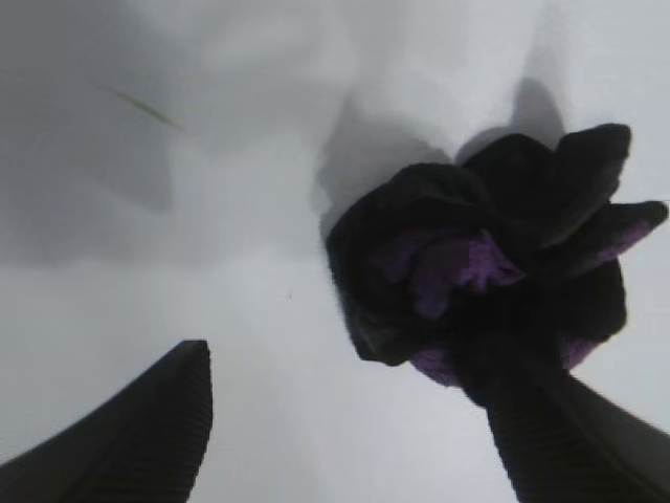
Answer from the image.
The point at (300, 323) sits 20 centimetres from the camera.
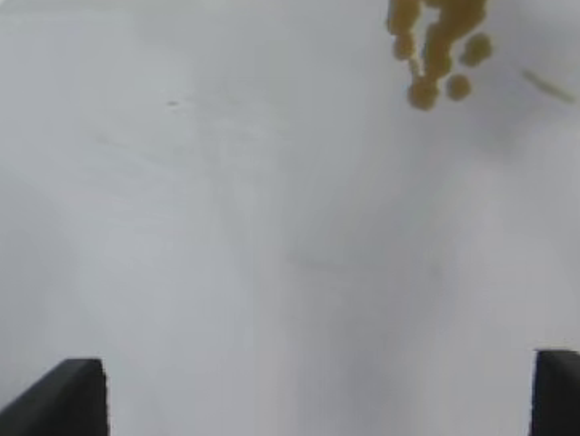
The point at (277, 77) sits 34 centimetres from the camera.
